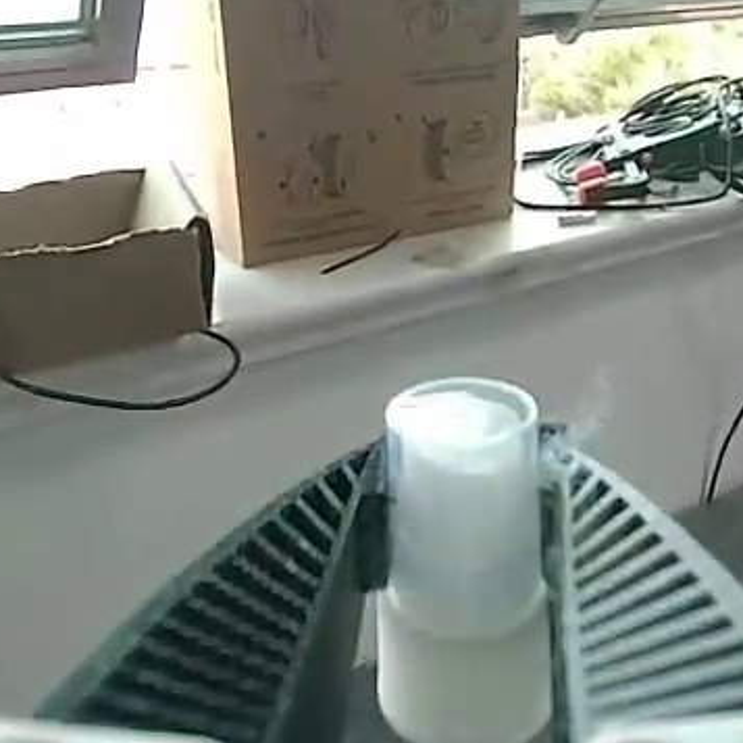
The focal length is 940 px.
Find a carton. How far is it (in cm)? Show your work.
Pixel: (350, 80)
Edges: (192, 87), (517, 84)
Size in pixels = √((517 - 192)² + (87 - 84)²) = 325 px
Actual size ≈ 19.1 cm
Distance from the camera = focal length × actual size / size in pixels = 940 × 19.1 / 325 = 55.2 cm
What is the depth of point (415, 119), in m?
0.544
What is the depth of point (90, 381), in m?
0.415
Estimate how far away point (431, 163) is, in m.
0.559
